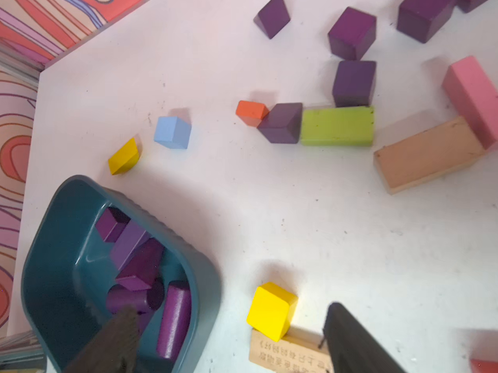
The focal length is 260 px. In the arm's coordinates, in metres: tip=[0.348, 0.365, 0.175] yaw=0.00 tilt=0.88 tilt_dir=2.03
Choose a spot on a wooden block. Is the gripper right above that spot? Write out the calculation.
Wooden block: pixel (291, 357)
Going straight down, the gripper lands at: (319, 281)
Error right in the image ≈ -0.025 m
Error up in the image ≈ -0.055 m
Image right, in the arm's axes = (cos(yaw), sin(yaw)) = (cos(0.00), sin(0.00)) = (1.000, 0.000)
Image up, in the arm's axes = (-sin(yaw), cos(yaw)) = (0.000, 1.000)
Move = error right × image right + error up × image up = -0.025 × (1.000, 0.000) + (-0.055) × (0.000, 1.000) = (-0.025, -0.055) m
Target = tip + move = (0.348, 0.365) + (-0.025, -0.055) = (0.323, 0.310) m
Distance to move = √((-0.025)² + (-0.055)²) = 0.060 m
Lined up (within 0.02 m)? 0.060 ≥ 0.02, so no
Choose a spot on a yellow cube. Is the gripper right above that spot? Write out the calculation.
Yellow cube: pixel (272, 312)
Going straight down, the gripper lands at: (319, 281)
Error right in the image ≈ -0.035 m
Error up in the image ≈ -0.022 m
Image right, in the arm's axes = (cos(yaw), sin(yaw)) = (cos(0.00), sin(0.00)) = (1.000, 0.000)
Image up, in the arm's axes = (-sin(yaw), cos(yaw)) = (0.000, 1.000)
Move = error right × image right + error up × image up = -0.035 × (1.000, 0.000) + (-0.022) × (0.000, 1.000) = (-0.035, -0.022) m
Target = tip + move = (0.348, 0.365) + (-0.035, -0.022) = (0.313, 0.343) m
Distance to move = √((-0.035)² + (-0.022)²) = 0.041 m
Lined up (within 0.02 m)? 0.041 ≥ 0.02, so no
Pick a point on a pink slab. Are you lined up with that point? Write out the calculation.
Pink slab: pixel (482, 102)
Going straight down, the gripper lands at: (319, 281)
Error right in the image ≈ 0.126 m
Error up in the image ≈ 0.117 m
Image right, in the arm's axes = (cos(yaw), sin(yaw)) = (cos(0.00), sin(0.00)) = (1.000, 0.000)
Image up, in the arm's axes = (-sin(yaw), cos(yaw)) = (0.000, 1.000)
Move = error right × image right + error up × image up = 0.126 × (1.000, 0.000) + 0.117 × (0.000, 1.000) = (0.126, 0.117) m
Target = tip + move = (0.348, 0.365) + (0.126, 0.117) = (0.474, 0.482) m
Distance to move = √(0.126² + 0.117²) = 0.172 m
Lined up (within 0.02 m)? 0.172 ≥ 0.02, so no
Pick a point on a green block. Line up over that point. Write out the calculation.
Green block: pixel (336, 125)
Going straight down, the gripper lands at: (319, 281)
Error right in the image ≈ 0.029 m
Error up in the image ≈ 0.126 m
Image right, in the arm's axes = (cos(yaw), sin(yaw)) = (cos(0.00), sin(0.00)) = (1.000, 0.000)
Image up, in the arm's axes = (-sin(yaw), cos(yaw)) = (0.000, 1.000)
Move = error right × image right + error up × image up = 0.029 × (1.000, 0.000) + 0.126 × (0.000, 1.000) = (0.029, 0.126) m
Target = tip + move = (0.348, 0.365) + (0.029, 0.126) = (0.377, 0.491) m
Distance to move = √(0.029² + 0.126²) = 0.129 m
Lined up already (within 0.02 m)? 0.129 ≥ 0.02, so no
